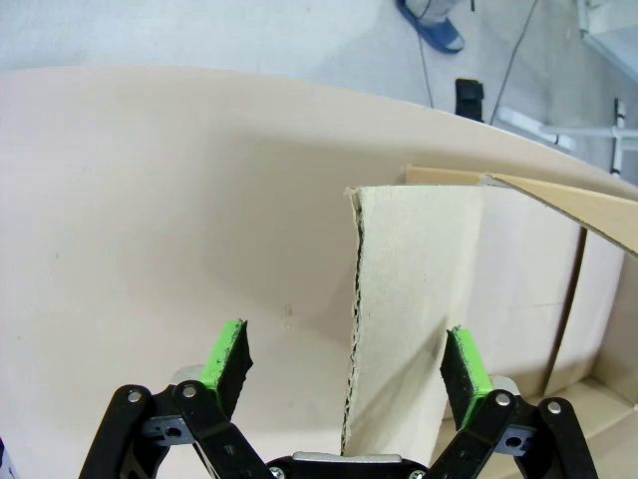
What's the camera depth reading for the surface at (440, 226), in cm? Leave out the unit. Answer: 14.1
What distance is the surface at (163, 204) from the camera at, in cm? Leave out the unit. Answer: 24.4
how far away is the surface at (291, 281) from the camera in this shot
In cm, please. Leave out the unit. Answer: 27.6
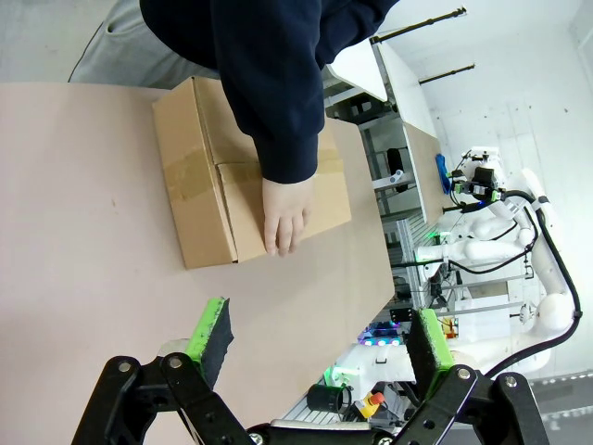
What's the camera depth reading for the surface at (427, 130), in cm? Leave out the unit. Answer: 229.9
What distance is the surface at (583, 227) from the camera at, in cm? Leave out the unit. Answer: 229.2
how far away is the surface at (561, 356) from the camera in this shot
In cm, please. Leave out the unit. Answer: 254.8
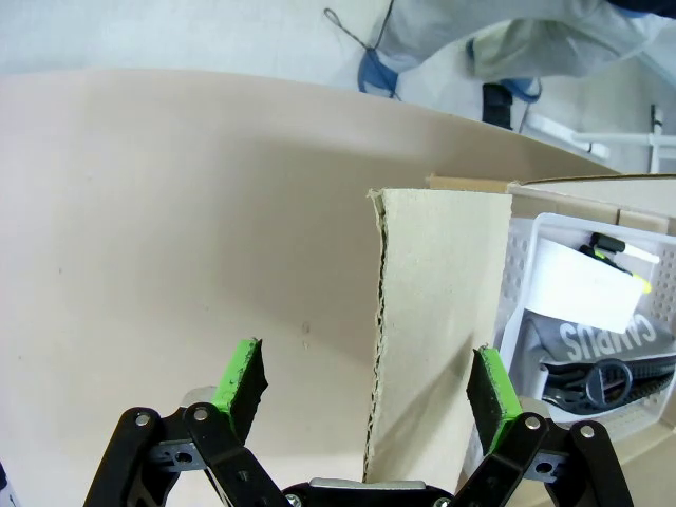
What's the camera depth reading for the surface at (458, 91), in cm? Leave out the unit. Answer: 112.5
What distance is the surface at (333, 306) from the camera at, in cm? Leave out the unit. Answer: 28.1
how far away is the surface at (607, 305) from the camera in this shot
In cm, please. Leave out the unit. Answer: 24.4
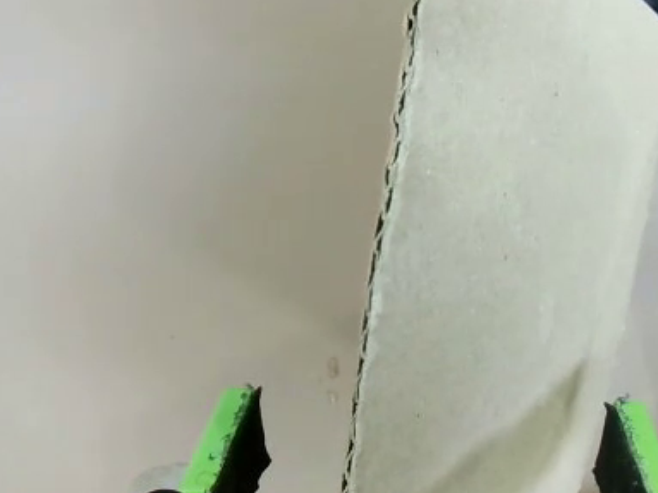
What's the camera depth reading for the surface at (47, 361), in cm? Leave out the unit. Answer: 26.5
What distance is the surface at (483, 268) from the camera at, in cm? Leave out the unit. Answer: 11.5
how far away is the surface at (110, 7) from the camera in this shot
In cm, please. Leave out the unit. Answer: 23.8
